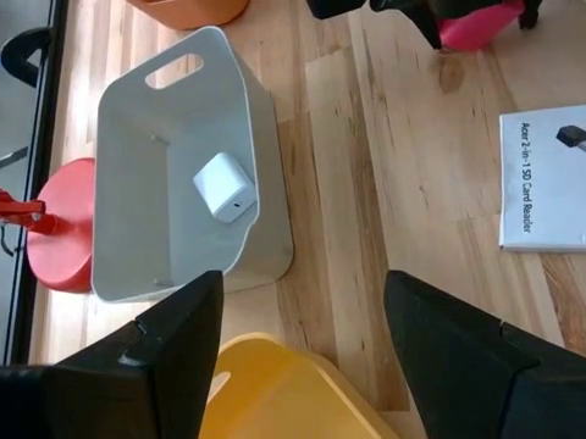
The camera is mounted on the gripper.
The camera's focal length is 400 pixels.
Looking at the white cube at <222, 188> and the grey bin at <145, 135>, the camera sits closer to the white cube.
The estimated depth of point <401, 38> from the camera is 31.7 cm.
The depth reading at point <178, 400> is 7.1 cm.
